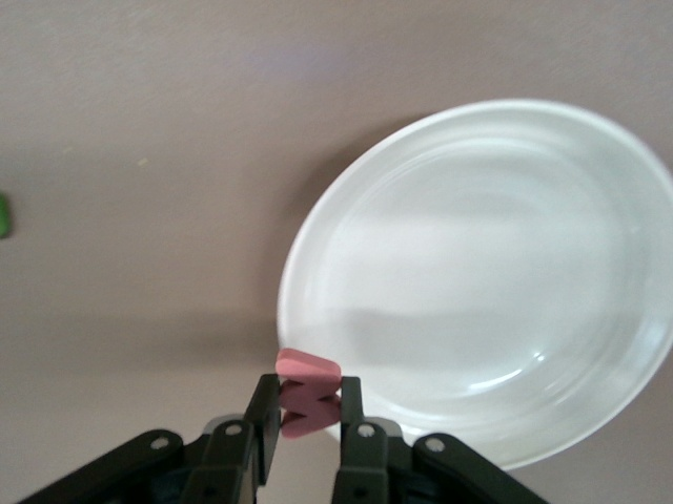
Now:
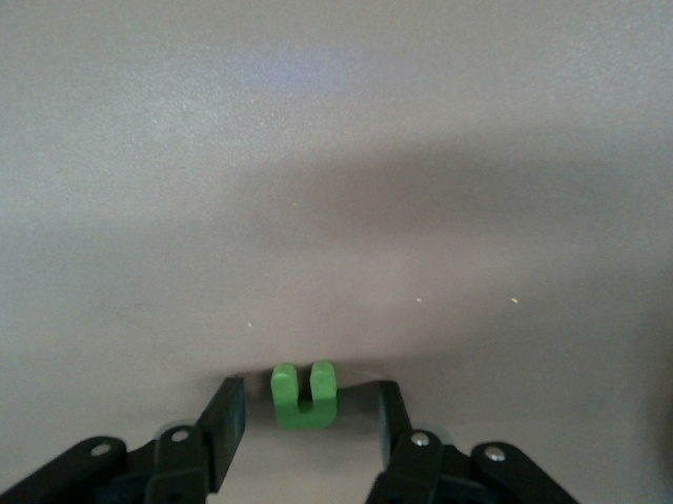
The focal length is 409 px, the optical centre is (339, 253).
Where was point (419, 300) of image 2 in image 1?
[65, 150]
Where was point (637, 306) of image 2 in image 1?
[231, 180]
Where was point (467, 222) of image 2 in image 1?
[99, 91]
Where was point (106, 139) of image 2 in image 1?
out of view
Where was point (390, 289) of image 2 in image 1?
[41, 137]
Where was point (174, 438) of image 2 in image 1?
on the gripper
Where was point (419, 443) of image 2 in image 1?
on the gripper
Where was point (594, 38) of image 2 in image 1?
out of view
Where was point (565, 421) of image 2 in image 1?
[185, 264]
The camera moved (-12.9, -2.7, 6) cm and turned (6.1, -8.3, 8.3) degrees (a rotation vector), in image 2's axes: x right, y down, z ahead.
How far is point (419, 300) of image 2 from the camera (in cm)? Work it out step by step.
In image 1: (65, 150)
Lens distortion: small
Corrected for the turn = (65, 150) rotated by (-6.1, 8.3, -8.3) degrees = (139, 234)
Parallax in x = 139 - 419 = -280 px
Pixels from centre = 139 - 339 = -200 px
Depth = (focal length × move right - pixels from centre × move ahead) / parallax = (409 × (-12.9) - (-200) × 6) / (-280) = (-5276.1 - (-1200)) / (-280) = -4076.1 / (-280) = 14.6 cm
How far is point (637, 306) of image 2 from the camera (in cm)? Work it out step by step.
In image 1: (231, 180)
Lens distortion: small
Corrected for the turn = (231, 180) rotated by (-6.1, 8.3, -8.3) degrees = (287, 237)
Parallax in x = 287 - 637 = -350 px
Pixels from centre = 287 - 339 = -52 px
Depth = (focal length × move right - pixels from centre × move ahead) / parallax = (409 × (-12.9) - (-52) × 6) / (-350) = (-5276.1 - (-312)) / (-350) = -4964.1 / (-350) = 14.2 cm
